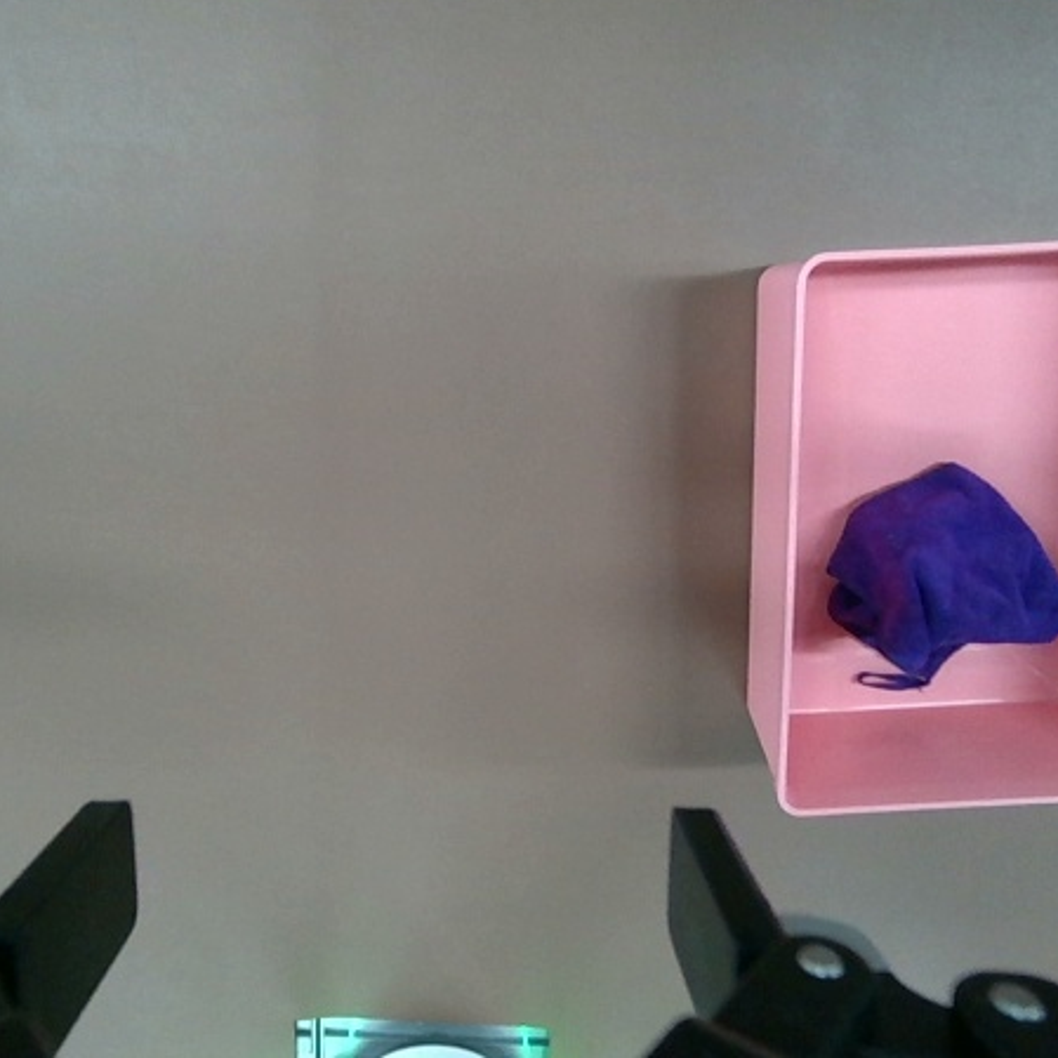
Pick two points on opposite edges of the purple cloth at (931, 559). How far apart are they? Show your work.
True size ~ 10.3 cm
Edges: (898, 485), (968, 642)
Apparent size = sqrt((968 - 898)**2 + (642 - 485)**2) = 172 px
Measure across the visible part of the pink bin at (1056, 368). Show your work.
True size ~ 33.2 cm
Edges: (983, 248), (983, 804)
Apparent size = 804 - 248 = 556 px
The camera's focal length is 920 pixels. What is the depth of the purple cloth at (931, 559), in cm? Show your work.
Depth = focal length * true size / apparent size = 920 * 10.3 / 172 = 55.1 cm
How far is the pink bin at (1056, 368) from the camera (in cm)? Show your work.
Depth = focal length * true size / apparent size = 920 * 33.2 / 556 = 54.9 cm
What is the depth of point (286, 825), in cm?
65.3
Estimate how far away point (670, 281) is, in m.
0.550
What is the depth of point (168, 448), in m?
0.578
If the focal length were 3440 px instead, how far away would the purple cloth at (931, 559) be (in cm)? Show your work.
Depth = focal length * true size / apparent size = 3440 * 10.3 / 172 = 206.0 cm
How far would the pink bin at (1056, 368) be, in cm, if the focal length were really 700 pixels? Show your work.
Depth = focal length * true size / apparent size = 700 * 33.2 / 556 = 41.8 cm
